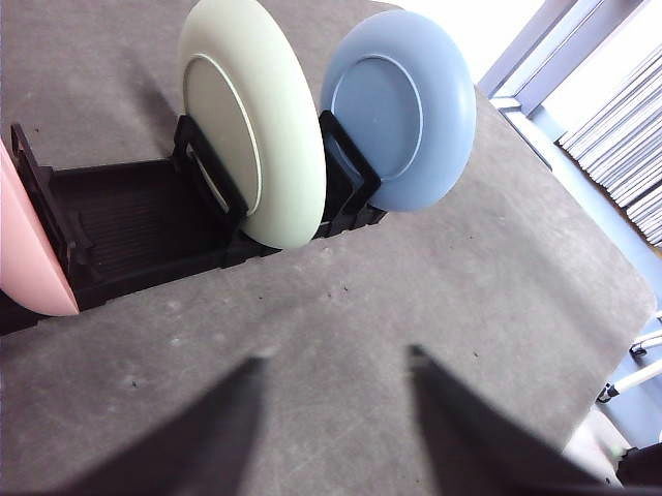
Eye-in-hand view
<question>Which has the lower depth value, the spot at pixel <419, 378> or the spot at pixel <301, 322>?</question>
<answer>The spot at pixel <419, 378>.</answer>
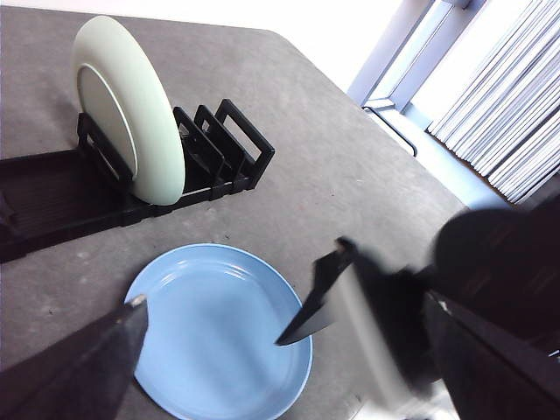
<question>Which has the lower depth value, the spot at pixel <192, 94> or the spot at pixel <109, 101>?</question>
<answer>The spot at pixel <109, 101>.</answer>
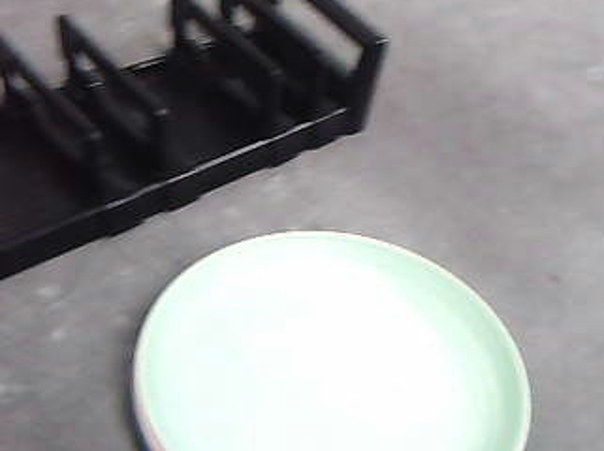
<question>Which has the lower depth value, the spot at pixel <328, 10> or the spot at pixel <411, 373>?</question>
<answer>The spot at pixel <411, 373>.</answer>
